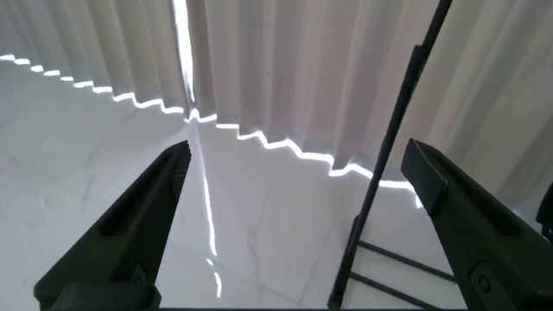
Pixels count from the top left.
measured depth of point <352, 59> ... 113.0 centimeters
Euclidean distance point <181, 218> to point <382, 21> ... 106.2 centimeters
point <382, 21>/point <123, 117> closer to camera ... point <382, 21>
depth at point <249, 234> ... 106.0 centimeters
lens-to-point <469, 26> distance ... 94.0 centimeters
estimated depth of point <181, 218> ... 109.0 centimeters
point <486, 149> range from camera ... 112.4 centimeters
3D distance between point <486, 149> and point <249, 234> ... 100.4 centimeters
